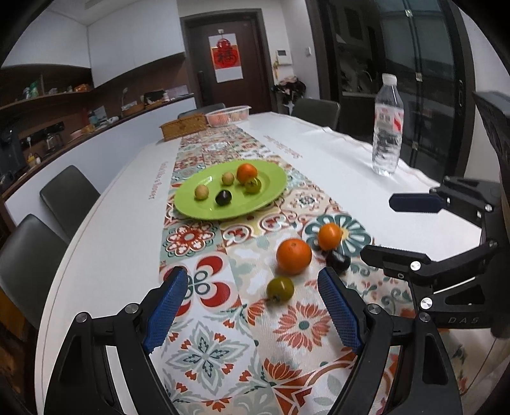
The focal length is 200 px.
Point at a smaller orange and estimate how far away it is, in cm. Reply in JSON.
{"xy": [330, 232], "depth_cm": 21.5}
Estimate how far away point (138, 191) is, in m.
0.468
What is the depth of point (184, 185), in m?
0.388
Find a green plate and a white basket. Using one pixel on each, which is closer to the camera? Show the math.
Green plate: at (271, 176), depth ≈ 37.4 cm
White basket: at (223, 117), depth ≈ 95.4 cm
Comparison: 37.4 < 95.4
Closer: green plate
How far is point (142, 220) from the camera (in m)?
0.346
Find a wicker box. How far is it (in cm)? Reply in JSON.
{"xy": [185, 125], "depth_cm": 93.7}
